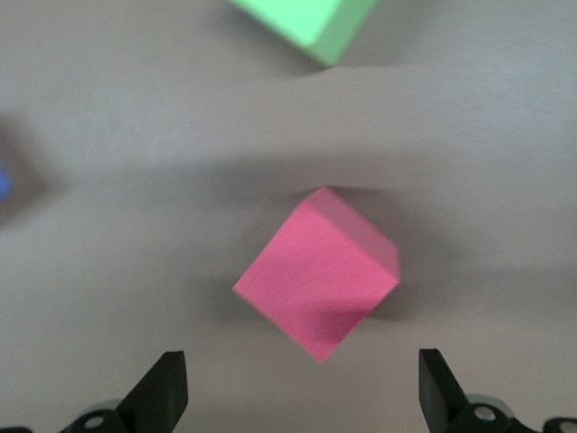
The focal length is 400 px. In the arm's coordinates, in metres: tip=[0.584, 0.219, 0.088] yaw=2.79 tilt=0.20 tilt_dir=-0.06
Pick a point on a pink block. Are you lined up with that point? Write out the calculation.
Pink block: pixel (328, 266)
Where the gripper would land: (320, 320)
Error right in the image ≈ 0.005 m
Error up in the image ≈ 0.028 m
Image right, in the arm's axes = (cos(yaw), sin(yaw)) = (cos(2.79), sin(2.79)) = (-0.939, 0.344)
Image up, in the arm's axes = (-sin(yaw), cos(yaw)) = (-0.344, -0.939)
Move = error right · image right + error up · image up = 0.005 · (-0.939, 0.344) + 0.028 · (-0.344, -0.939) = (-0.014, -0.025) m
Goal = tip + move = (0.584, 0.219) + (-0.014, -0.025) = (0.570, 0.194) m
Length of the move = √((-0.014)² + (-0.025)²) = 0.029 m
Lined up (within 0.02 m)? 0.029 ≥ 0.02, so no
